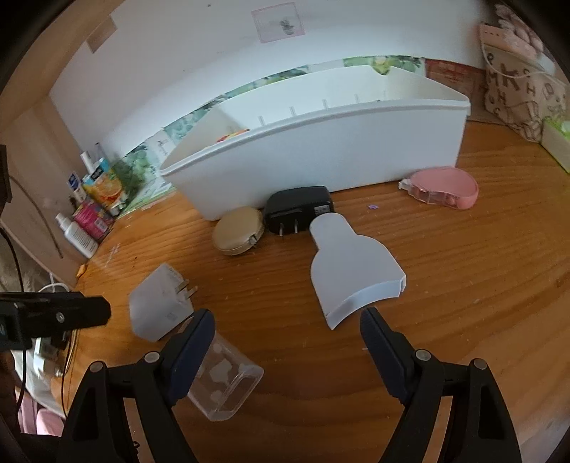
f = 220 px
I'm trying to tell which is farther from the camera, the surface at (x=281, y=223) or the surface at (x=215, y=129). surface at (x=215, y=129)
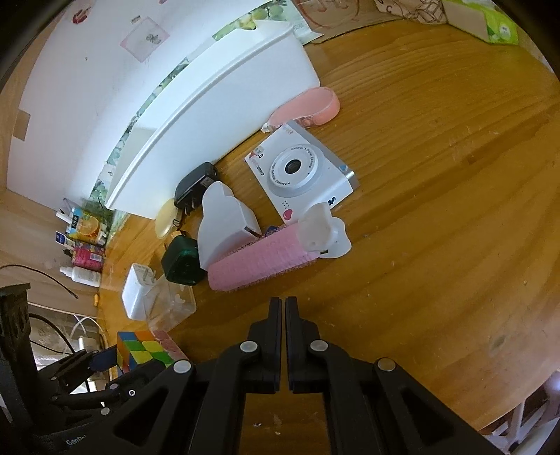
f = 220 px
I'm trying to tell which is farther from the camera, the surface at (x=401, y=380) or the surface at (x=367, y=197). surface at (x=367, y=197)
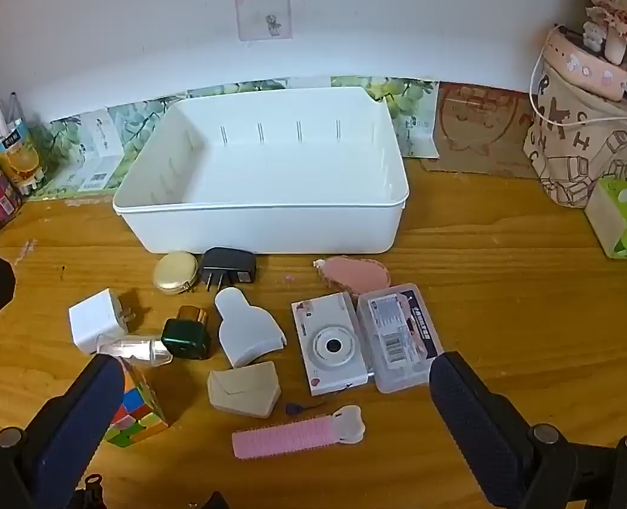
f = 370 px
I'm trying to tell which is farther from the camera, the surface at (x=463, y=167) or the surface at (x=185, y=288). surface at (x=463, y=167)
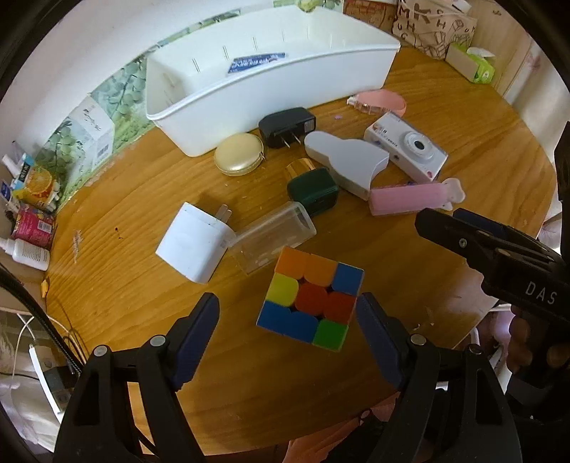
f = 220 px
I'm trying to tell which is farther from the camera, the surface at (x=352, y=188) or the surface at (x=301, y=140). surface at (x=301, y=140)
